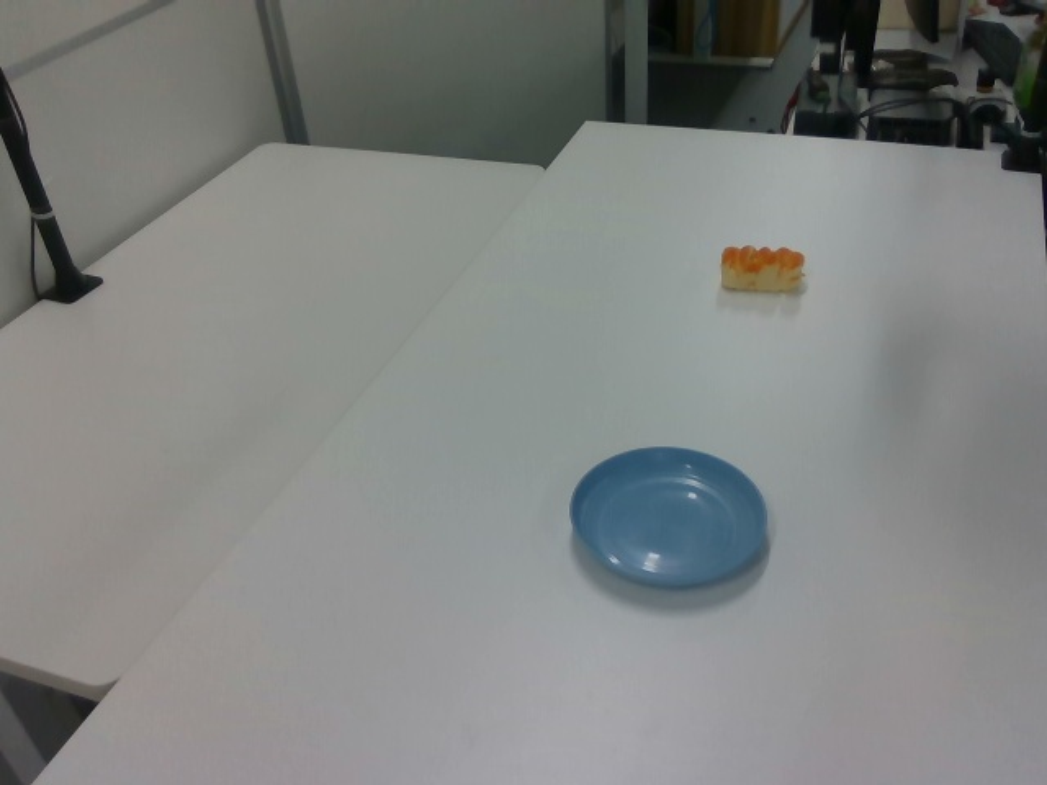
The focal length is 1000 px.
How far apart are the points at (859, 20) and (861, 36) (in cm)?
1.8
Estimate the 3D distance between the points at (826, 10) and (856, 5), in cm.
12.1
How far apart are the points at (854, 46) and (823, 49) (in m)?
0.10
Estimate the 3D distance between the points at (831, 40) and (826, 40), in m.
0.005
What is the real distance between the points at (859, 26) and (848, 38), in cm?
1.8
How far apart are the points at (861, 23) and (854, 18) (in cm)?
0.9
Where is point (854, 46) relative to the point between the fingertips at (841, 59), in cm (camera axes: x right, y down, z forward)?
2.4, -2.4, 2.7
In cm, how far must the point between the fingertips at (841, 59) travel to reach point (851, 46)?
4.4
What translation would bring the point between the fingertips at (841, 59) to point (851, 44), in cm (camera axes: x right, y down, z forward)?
2.0, -2.7, 2.8
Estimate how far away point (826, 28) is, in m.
1.05
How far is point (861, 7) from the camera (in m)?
1.13
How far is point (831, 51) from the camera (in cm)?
107.2
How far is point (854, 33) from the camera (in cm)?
114.6
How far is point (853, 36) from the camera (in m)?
1.15
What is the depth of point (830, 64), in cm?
108.0
